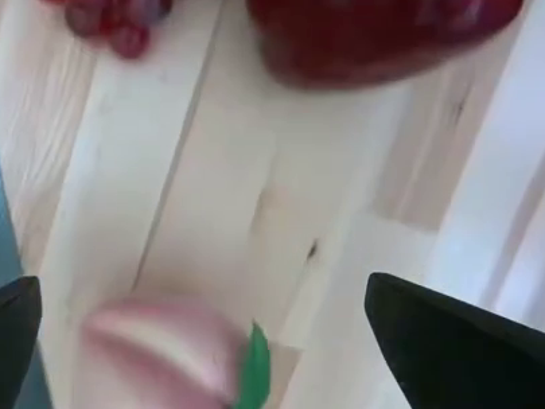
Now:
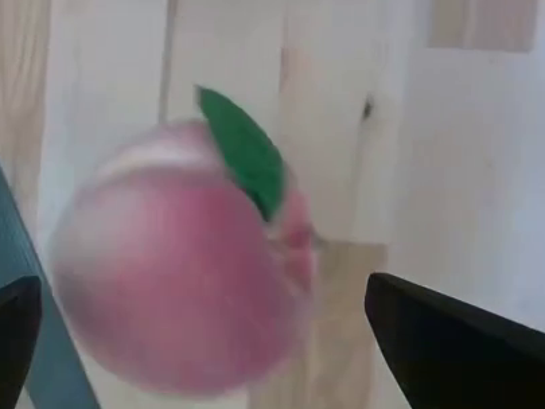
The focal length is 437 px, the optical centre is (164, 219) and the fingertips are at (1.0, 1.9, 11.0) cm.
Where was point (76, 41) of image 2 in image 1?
[100, 141]
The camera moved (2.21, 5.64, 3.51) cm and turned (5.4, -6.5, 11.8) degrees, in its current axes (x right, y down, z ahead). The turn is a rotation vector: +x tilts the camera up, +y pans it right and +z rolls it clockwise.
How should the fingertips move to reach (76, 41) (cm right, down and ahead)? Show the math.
Same point in image 1: (100, 141)
Lens distortion: small
Without the rotation = (100, 141) rotated by (-5.4, 6.5, -11.8) degrees = (140, 193)
Parallax in y = 193 − 41 = 152 px
Pixels from centre = 193 − 219 = -26 px
Depth = (focal length × move down − pixels from centre × move ahead) / parallax = (437 × 5.64 − (-26) × 3.51) / 152 = (2464.68 − (-91.26)) / 152 = 2555.94 / 152 = 16.8 cm
Right of the camera = (x − centre x) × depth / focal length = (76 − 164) × 16.8 / 437 = -3.4 cm
Down from the camera = (y − centre y) × depth / focal length = (41 − 219) × 16.8 / 437 = -6.8 cm
From the fingertips = (right, down, depth) − fingertips = (-3.4, -6.8, 16.8) − (1.0, 1.9, 11.0) = (-4.4, -8.7, 5.8) cm
Between the fingers? no
